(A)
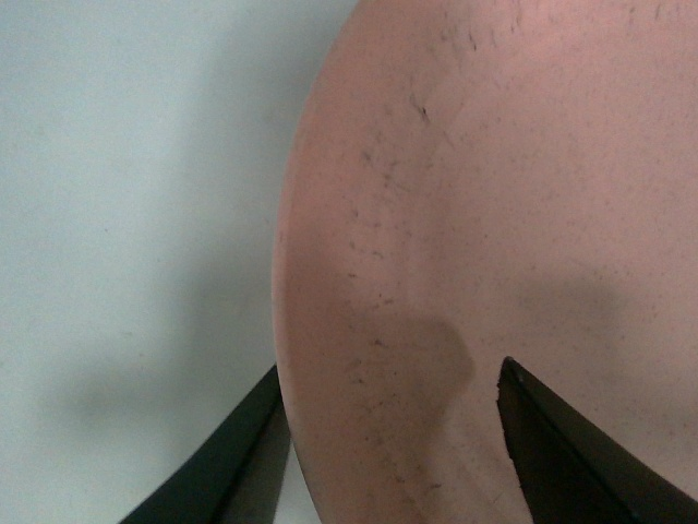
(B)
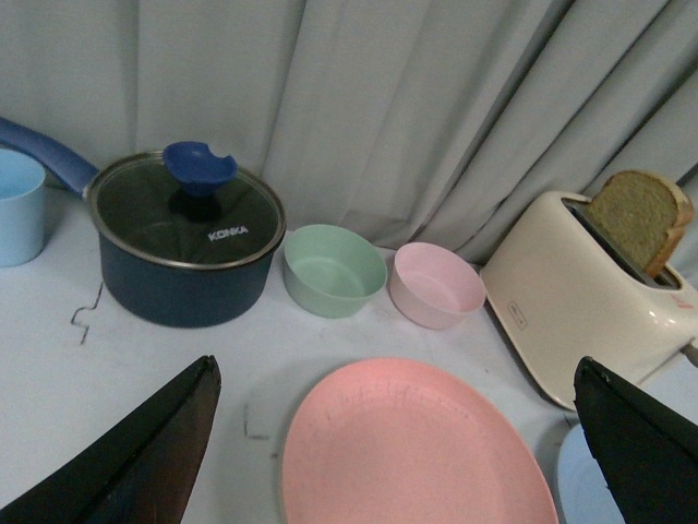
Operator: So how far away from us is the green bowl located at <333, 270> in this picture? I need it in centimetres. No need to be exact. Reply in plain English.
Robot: I'd say 53 cm.
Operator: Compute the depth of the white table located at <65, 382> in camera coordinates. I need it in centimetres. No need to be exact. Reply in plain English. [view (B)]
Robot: Estimated at 33 cm.
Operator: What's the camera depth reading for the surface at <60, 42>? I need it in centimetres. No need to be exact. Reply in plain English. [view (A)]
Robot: About 13 cm.
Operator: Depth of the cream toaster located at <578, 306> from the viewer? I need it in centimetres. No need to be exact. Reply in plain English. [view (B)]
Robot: Somewhere near 45 cm.
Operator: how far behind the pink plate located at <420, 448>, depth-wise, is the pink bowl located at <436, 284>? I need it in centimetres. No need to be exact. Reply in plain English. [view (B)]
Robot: My estimate is 19 cm.
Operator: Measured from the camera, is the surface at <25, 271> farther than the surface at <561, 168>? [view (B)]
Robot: No.
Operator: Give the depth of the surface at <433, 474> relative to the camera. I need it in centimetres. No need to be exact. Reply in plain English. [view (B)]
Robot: Depth: 37 cm.
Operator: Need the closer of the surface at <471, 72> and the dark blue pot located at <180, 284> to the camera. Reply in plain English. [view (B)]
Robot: the dark blue pot located at <180, 284>
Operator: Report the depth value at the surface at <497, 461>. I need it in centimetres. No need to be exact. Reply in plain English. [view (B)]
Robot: Depth: 39 cm.
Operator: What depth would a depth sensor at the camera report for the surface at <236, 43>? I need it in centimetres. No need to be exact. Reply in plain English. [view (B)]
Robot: It's roughly 37 cm from the lens.
